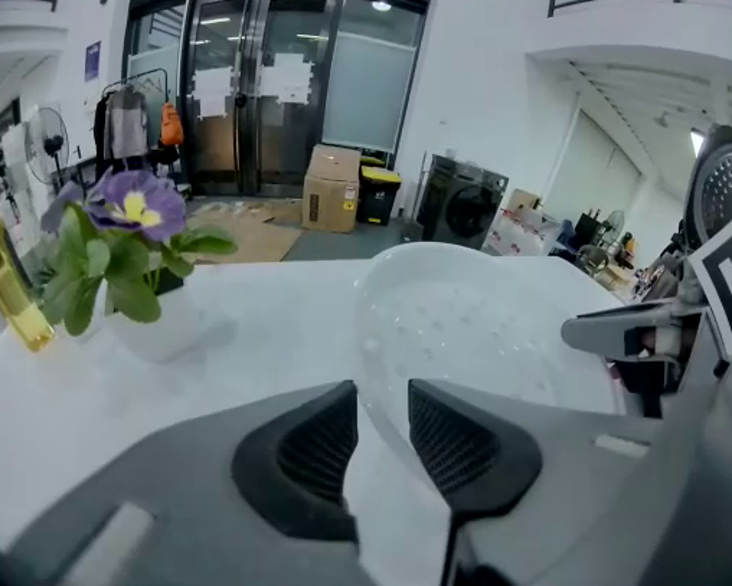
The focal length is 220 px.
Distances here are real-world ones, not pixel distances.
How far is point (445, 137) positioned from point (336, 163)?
4.077 ft

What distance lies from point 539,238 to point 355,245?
2003mm

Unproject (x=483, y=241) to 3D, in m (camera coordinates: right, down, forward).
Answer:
(1.162, -0.505, 1.927)

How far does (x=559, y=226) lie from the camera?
7.288 feet

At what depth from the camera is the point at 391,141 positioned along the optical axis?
86.11 inches

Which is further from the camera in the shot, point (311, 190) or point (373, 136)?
point (373, 136)

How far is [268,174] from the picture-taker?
7.356ft

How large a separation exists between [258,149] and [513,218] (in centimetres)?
307.0

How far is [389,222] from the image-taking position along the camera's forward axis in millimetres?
2343

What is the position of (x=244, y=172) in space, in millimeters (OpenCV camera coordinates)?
(-1462, -1407, 2159)

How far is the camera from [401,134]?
2061 mm

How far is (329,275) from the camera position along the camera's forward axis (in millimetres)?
285

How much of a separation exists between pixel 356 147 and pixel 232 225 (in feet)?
5.30

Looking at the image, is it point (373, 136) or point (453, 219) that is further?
point (373, 136)

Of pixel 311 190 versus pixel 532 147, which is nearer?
pixel 311 190

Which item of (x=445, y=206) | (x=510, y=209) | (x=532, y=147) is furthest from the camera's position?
(x=510, y=209)

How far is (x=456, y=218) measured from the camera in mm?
1740

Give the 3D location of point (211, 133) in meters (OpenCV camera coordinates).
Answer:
(-1.785, -1.764, 1.780)

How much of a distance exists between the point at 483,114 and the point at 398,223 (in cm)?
161.1

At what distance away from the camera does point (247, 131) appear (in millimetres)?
1867

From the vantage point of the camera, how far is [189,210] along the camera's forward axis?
6.215 feet

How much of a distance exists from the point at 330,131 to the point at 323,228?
1.22 meters

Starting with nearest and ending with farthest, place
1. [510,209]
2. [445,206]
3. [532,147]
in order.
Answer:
[445,206]
[532,147]
[510,209]
